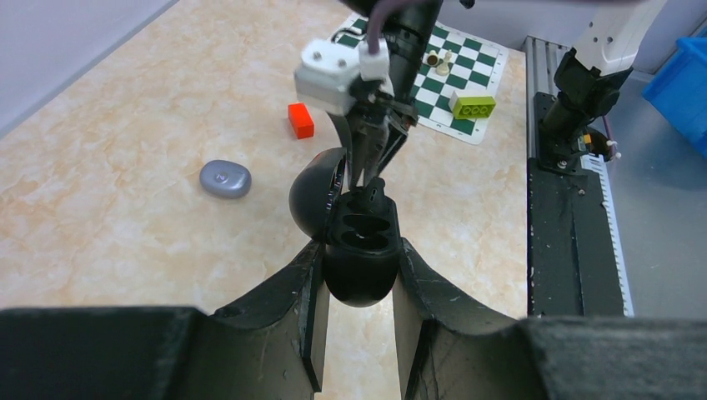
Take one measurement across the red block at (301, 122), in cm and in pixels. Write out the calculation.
Physical size ≈ 5.5 cm
Edges: (294, 103), (307, 137)
Size in pixels = √((307 − 294)² + (137 − 103)²) = 36 px
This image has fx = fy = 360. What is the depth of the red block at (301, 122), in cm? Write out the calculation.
Distance from the camera = focal length × physical size / size in pixels = 360 × 5.5 / 36 = 55.0 cm
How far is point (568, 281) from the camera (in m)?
0.455
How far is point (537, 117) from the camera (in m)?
0.635
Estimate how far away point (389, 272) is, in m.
0.108
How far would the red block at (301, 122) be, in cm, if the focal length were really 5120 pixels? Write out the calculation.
Distance from the camera = focal length × physical size / size in pixels = 5120 × 5.5 / 36 = 782.2 cm
